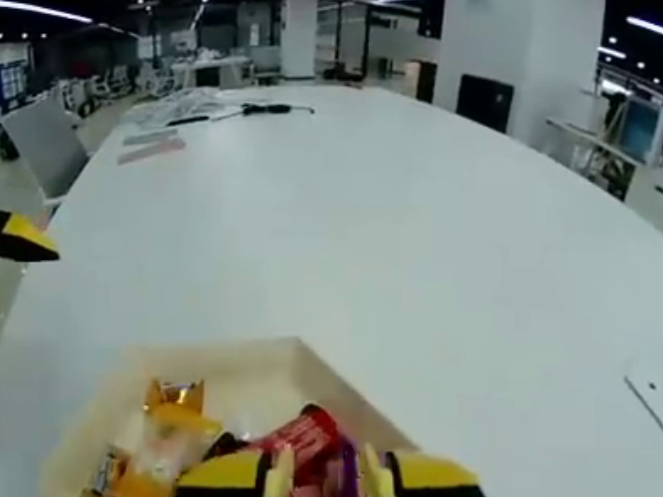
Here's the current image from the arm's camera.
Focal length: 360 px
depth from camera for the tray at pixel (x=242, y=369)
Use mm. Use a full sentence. In camera coordinates, the tray at pixel (x=242, y=369) has a depth of 228 mm.
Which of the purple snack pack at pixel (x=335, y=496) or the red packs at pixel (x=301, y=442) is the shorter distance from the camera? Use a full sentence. Out of the purple snack pack at pixel (x=335, y=496) and the red packs at pixel (x=301, y=442), closest to the camera is the purple snack pack.
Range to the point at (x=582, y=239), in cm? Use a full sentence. The depth of the point at (x=582, y=239) is 47.4 cm.
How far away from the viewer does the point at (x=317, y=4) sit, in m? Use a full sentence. The point at (x=317, y=4) is at a depth of 5.217 m.
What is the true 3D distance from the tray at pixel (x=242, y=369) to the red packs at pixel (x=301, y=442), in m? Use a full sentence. The Euclidean distance from the tray at pixel (x=242, y=369) to the red packs at pixel (x=301, y=442) measures 0.073 m.
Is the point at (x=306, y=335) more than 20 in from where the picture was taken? Nope.
